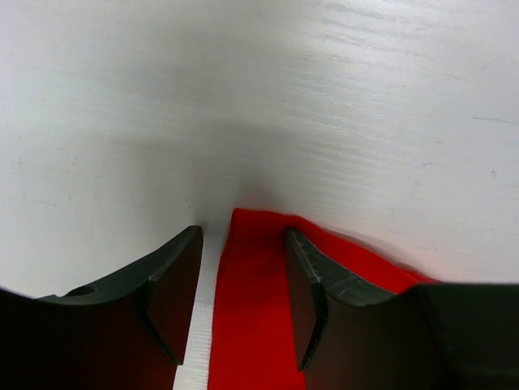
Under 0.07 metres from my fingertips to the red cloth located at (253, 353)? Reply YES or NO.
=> NO
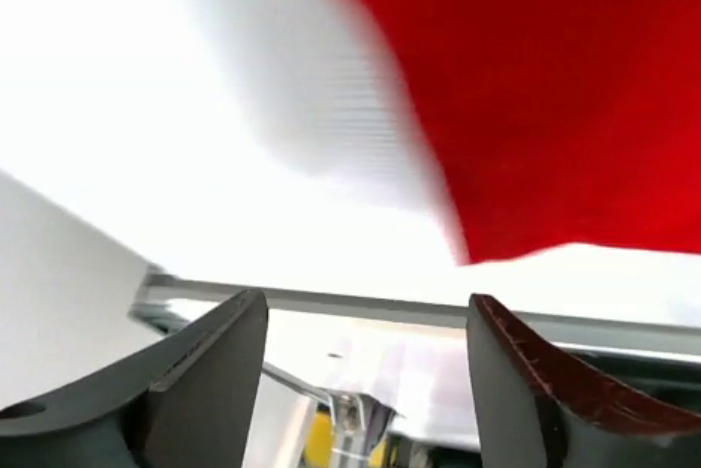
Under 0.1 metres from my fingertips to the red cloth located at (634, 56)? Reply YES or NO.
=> YES
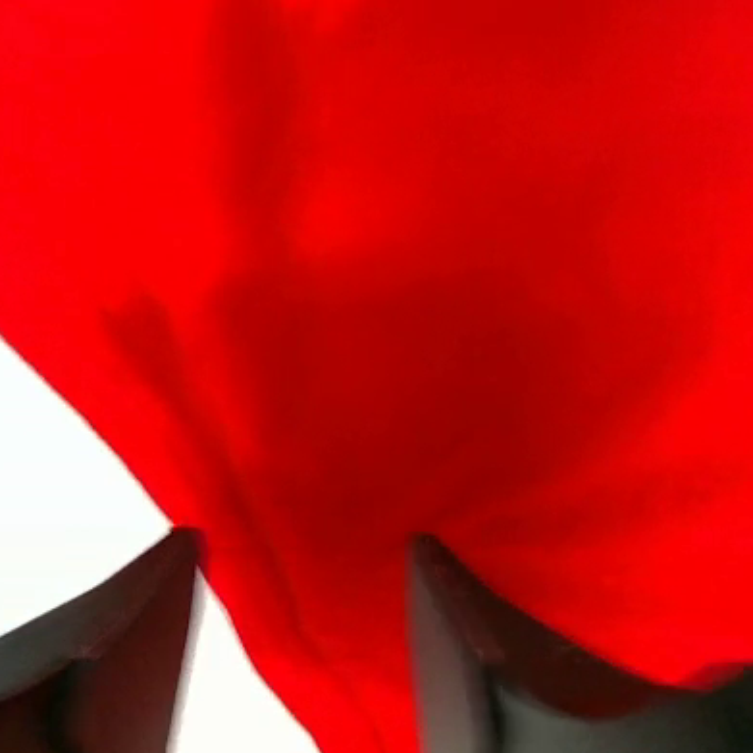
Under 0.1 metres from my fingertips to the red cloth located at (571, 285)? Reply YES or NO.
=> YES
